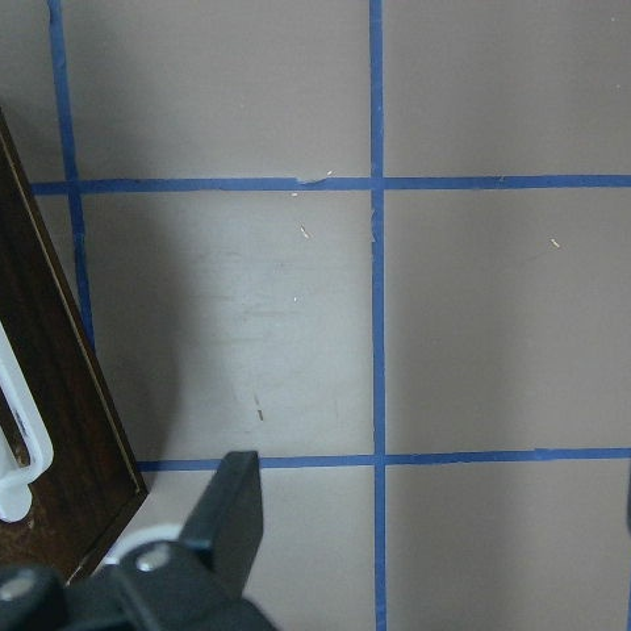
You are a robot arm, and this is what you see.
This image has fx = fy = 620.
The gap between the jaw tips and the handle is about 311 millimeters.
